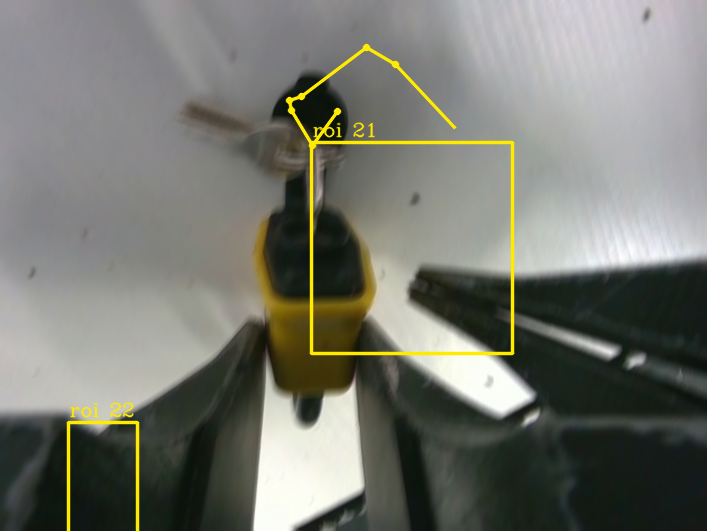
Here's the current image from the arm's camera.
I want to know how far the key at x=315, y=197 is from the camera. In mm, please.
The depth is 131 millimeters.
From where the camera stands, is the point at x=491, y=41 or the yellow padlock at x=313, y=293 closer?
The yellow padlock at x=313, y=293 sits closer.
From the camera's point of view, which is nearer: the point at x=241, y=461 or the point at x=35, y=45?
I'd say the point at x=241, y=461.
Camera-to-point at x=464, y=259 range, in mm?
174 millimeters or so.
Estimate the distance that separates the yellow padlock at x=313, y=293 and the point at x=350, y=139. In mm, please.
That's roughly 55 millimeters.
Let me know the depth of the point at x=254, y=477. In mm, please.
116 millimeters from the camera.
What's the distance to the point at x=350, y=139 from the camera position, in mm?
Maybe 149 millimeters.
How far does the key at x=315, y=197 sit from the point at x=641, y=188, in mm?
The distance is about 123 millimeters.
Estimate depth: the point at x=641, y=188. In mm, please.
The point at x=641, y=188 sits about 178 millimeters away.
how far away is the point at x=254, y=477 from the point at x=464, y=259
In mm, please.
They're about 102 millimeters apart.
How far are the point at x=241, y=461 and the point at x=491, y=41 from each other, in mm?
About 136 millimeters.
